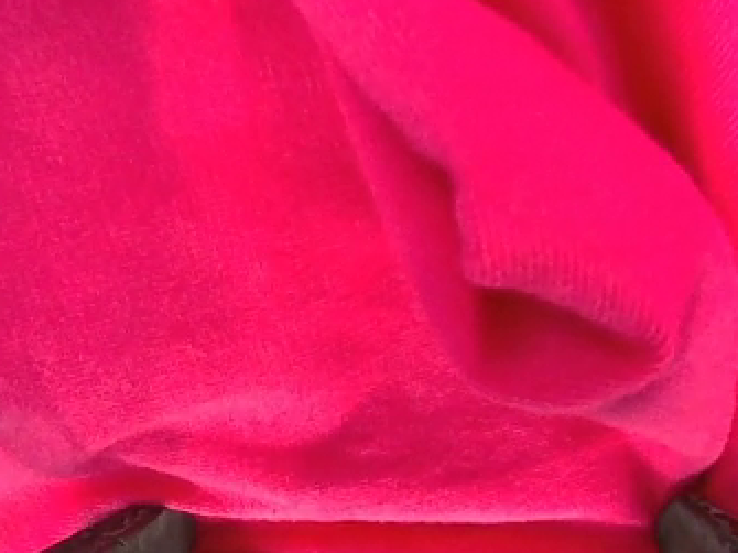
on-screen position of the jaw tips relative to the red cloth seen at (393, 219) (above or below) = below
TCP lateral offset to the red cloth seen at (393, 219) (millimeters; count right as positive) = -3
